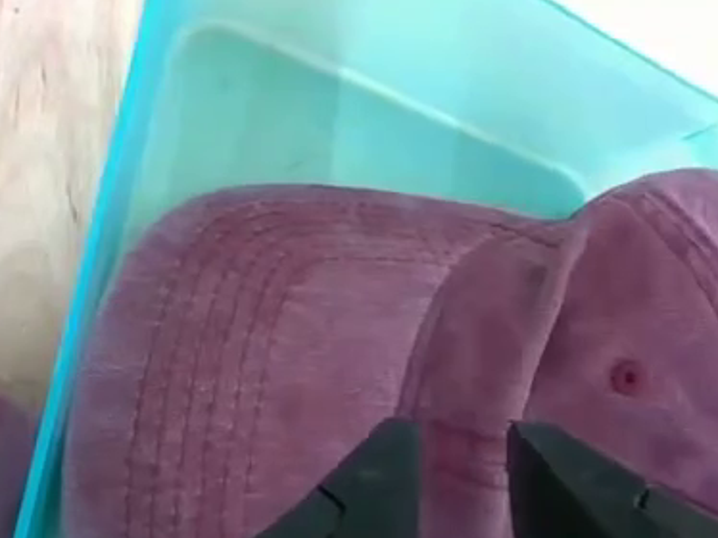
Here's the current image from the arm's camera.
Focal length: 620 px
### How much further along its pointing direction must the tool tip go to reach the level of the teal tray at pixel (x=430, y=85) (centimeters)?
13.9 cm

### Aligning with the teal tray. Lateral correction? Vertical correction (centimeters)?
left 0.1 cm, up 5.9 cm

